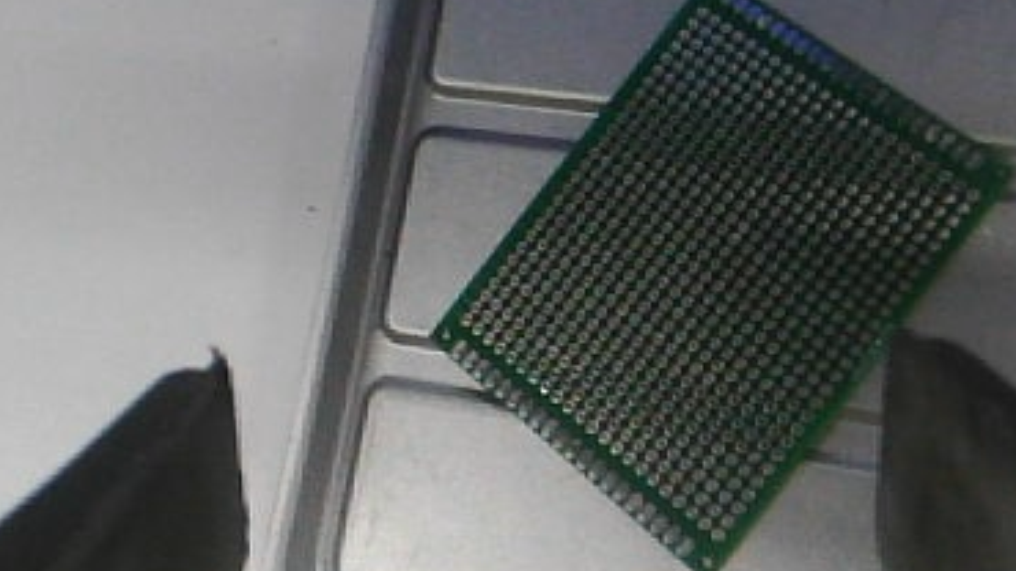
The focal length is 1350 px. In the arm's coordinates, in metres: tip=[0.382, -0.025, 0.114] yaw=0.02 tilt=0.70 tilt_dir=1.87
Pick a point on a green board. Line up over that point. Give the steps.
Green board: pixel (720, 256)
Going straight down, the gripper lands at: (719, 481)
Gap right in the picture ≈ 0.002 m
Gap up in the picture ≈ 0.035 m
Picture right, in the arm's axes = (cos(yaw), sin(yaw)) = (cos(0.02), sin(0.02)) = (1.000, 0.020)
Picture up, in the arm's axes = (-sin(yaw), cos(yaw)) = (-0.020, 1.000)
Move = gap right × picture right + gap up × picture up = 0.002 × (1.000, 0.020) + 0.035 × (-0.020, 1.000) = (0.001, 0.035) m
New position = tip + move = (0.382, -0.025) + (0.001, 0.035) = (0.383, 0.010) m
Distance to move = √(0.001² + 0.035²) = 0.035 m
Lined up before moving (within 0.02 m)? 0.035 ≥ 0.02, so no
